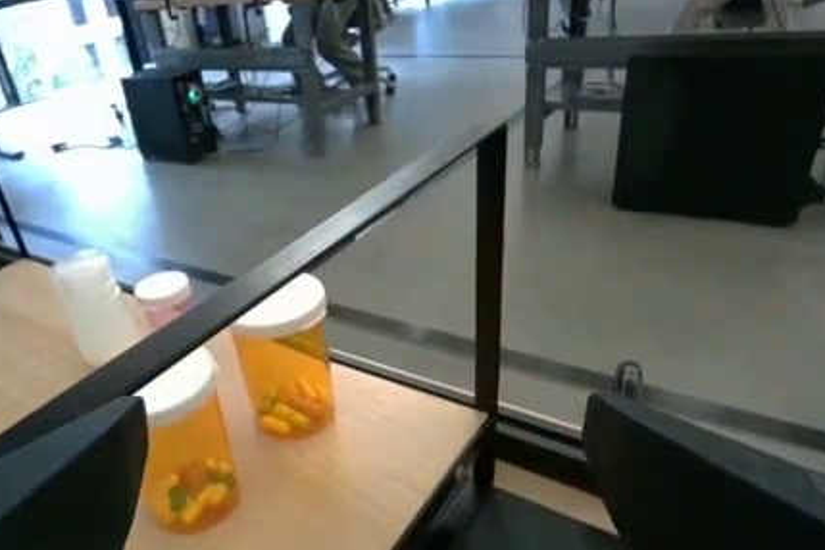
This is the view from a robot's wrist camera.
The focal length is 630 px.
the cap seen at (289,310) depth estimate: 26.1 centimeters.
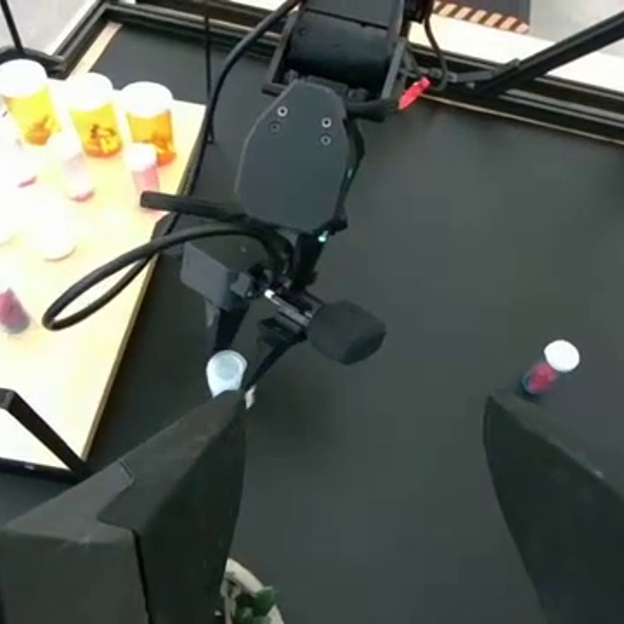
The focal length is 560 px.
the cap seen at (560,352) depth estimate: 46.9 centimeters.
